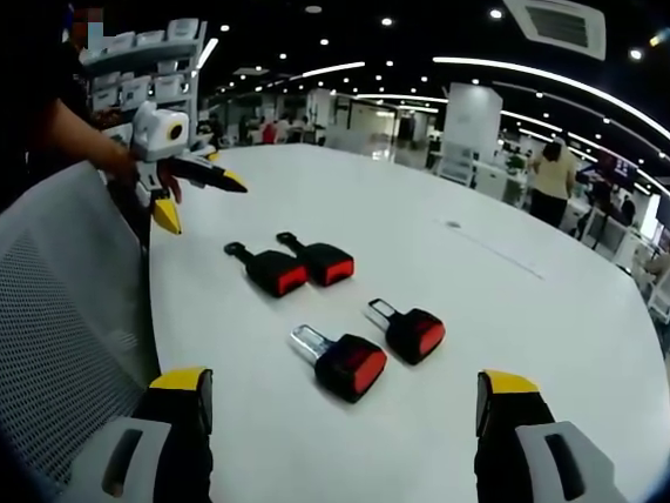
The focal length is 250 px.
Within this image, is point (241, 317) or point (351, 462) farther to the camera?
point (241, 317)

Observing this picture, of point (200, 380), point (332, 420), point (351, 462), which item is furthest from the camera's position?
point (332, 420)

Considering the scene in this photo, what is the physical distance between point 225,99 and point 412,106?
188.87 inches

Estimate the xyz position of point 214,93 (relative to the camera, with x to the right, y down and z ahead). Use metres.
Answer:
(-3.155, -4.131, 4.994)

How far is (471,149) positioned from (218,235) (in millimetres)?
4056

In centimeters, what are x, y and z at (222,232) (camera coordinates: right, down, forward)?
(-20.9, -3.6, 42.9)

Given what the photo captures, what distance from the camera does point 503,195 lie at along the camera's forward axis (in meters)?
2.818

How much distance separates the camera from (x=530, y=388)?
6.8 cm

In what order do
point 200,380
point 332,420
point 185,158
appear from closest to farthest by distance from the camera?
1. point 200,380
2. point 332,420
3. point 185,158

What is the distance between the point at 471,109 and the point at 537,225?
380.8cm

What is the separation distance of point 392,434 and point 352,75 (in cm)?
676.6

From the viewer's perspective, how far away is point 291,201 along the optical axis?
0.602m

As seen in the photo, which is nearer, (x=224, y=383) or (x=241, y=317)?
(x=224, y=383)

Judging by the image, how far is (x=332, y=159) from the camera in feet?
4.072

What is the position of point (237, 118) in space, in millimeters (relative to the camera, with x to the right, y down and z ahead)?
(-2520, -3453, 5443)

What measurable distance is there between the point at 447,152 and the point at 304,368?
4.052 m

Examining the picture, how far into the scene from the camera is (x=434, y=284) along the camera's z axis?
0.340 m

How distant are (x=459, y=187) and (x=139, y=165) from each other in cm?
114.1

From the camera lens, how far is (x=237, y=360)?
20.7 cm

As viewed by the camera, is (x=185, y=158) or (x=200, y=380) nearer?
(x=200, y=380)

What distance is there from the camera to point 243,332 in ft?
0.782

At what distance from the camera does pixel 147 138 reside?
229 mm

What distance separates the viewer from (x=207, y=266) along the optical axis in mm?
332
